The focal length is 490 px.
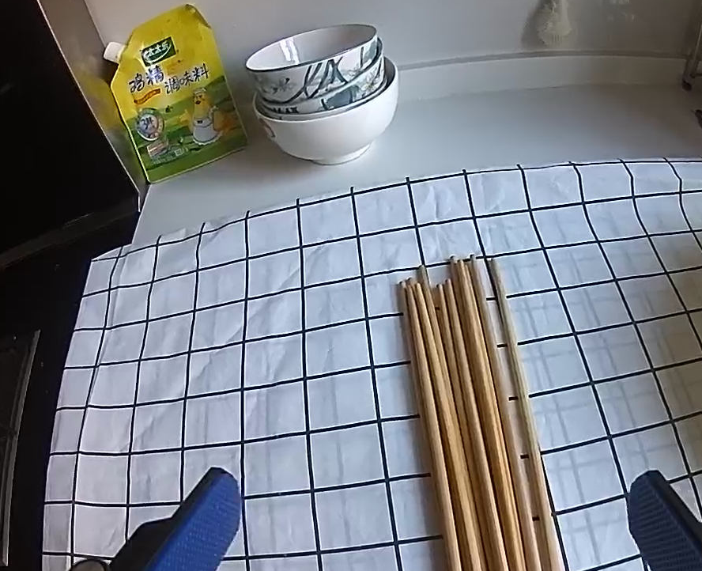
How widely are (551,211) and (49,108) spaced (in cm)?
48.6

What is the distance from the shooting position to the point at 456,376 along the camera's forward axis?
0.992 ft

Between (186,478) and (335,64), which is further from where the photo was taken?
(335,64)

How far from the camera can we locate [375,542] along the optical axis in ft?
0.828

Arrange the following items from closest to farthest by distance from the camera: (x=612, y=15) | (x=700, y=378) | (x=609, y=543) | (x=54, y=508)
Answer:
(x=609, y=543), (x=700, y=378), (x=54, y=508), (x=612, y=15)

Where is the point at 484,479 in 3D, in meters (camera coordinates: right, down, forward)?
(0.074, 0.111, 0.254)

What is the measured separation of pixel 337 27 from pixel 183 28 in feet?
0.526

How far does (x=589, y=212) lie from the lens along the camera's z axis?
0.366m

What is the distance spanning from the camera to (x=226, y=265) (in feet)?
1.328

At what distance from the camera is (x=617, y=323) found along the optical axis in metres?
0.305

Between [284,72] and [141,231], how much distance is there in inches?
9.07

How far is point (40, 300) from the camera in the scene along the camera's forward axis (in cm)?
45.6

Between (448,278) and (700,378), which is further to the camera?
(448,278)

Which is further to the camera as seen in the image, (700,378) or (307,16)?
(307,16)

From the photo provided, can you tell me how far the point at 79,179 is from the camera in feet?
1.538

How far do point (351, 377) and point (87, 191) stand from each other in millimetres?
381

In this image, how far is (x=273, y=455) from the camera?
0.984ft

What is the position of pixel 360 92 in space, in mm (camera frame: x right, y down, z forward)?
(3, -163, 389)

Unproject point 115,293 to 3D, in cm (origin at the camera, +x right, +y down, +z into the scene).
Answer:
(-21.9, 0.3, 41.2)

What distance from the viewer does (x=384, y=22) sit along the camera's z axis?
455 millimetres

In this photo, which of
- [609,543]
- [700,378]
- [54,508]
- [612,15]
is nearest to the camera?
[609,543]

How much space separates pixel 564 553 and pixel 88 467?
1.101ft

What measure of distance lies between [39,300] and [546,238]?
1.675 feet
